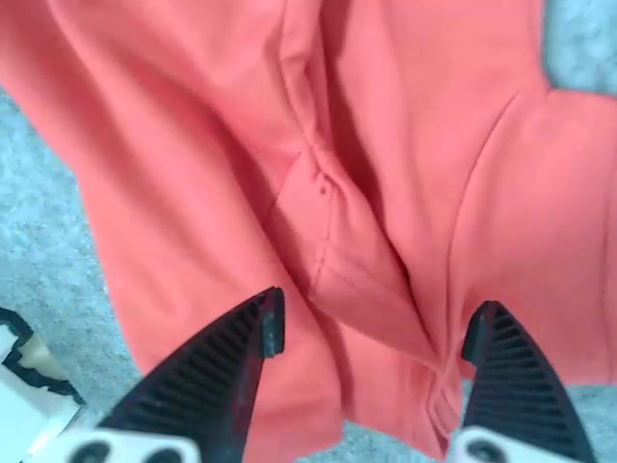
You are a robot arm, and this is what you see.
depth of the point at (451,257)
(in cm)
13.9
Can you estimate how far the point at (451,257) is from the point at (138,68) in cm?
11.2
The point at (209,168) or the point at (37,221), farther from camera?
point at (37,221)
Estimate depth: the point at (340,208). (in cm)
13.8
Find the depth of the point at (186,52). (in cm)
12.4
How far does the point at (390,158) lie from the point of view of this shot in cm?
12.8
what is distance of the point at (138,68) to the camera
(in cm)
13.0
